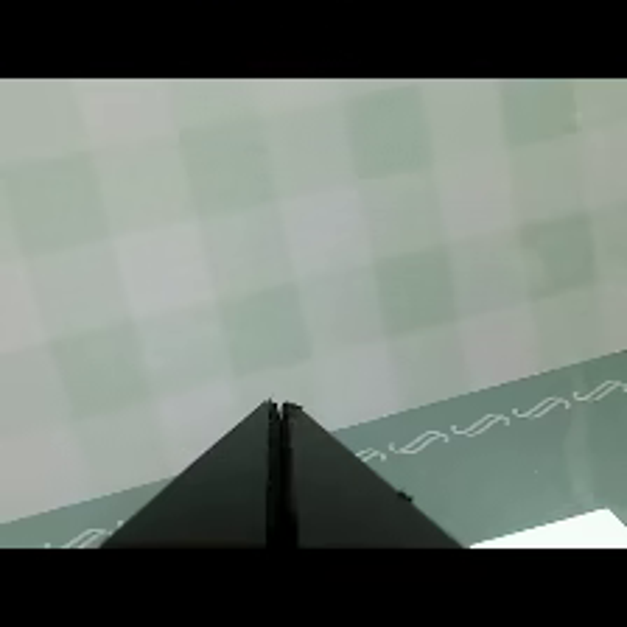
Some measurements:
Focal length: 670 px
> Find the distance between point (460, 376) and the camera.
Looks like 13.7in.
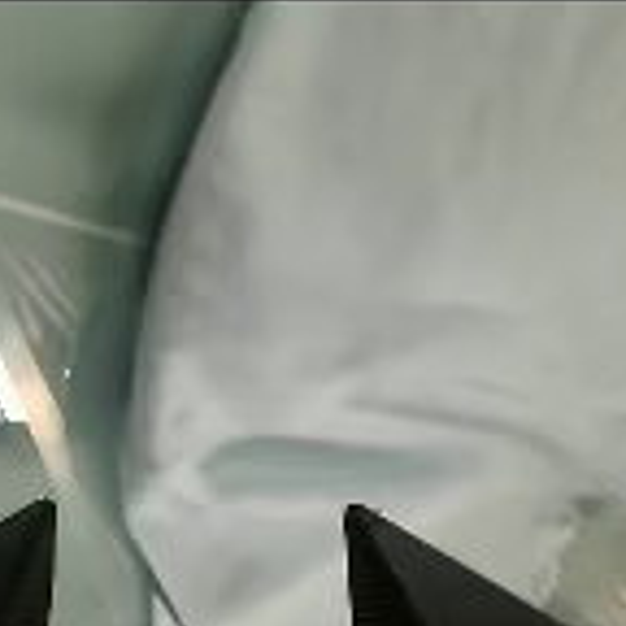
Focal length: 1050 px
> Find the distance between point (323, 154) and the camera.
Looks like 7.1in.
